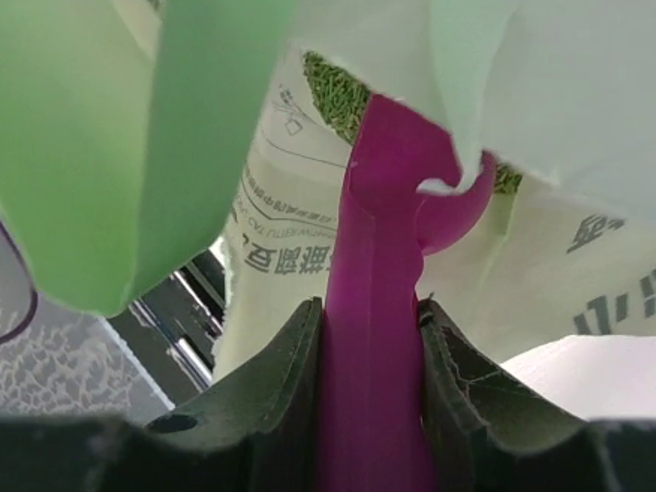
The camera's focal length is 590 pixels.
**Question:** I'd like to know the distance between the surface at [196, 458] and the surface at [328, 483].
a) 227 mm
b) 60 mm
c) 94 mm
d) 146 mm
**Answer:** b)

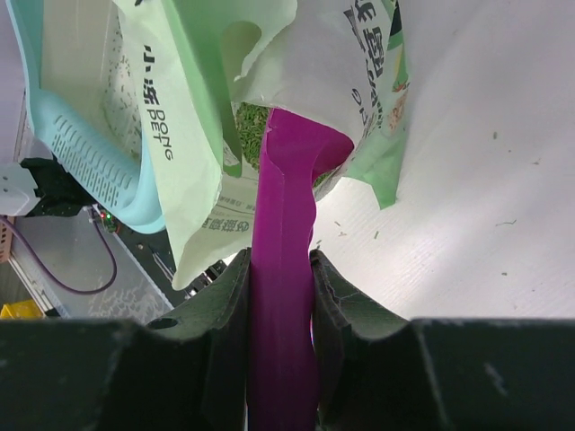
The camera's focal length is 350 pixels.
**Question:** I'd like to know the distance between the surface at [542, 63] and the surface at [464, 321].
a) 344 mm
b) 618 mm
c) 191 mm
d) 106 mm
**Answer:** a)

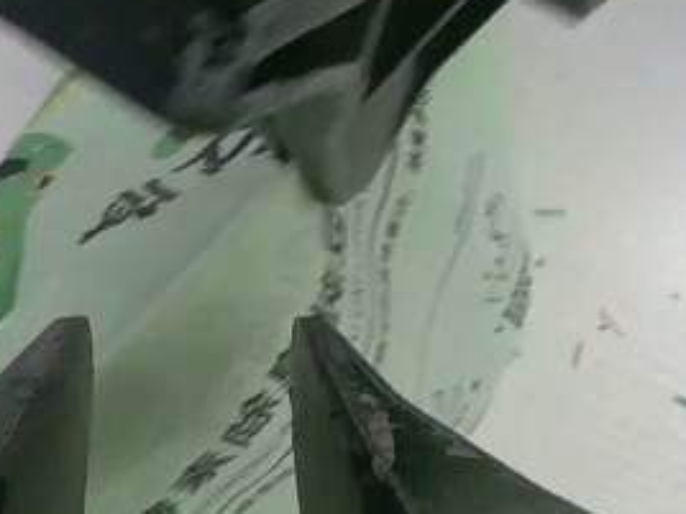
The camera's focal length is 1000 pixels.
**Question:** I'd like to know the distance between the surface at [600, 349] and the surface at [351, 129].
a) 215 mm
b) 98 mm
**Answer:** a)

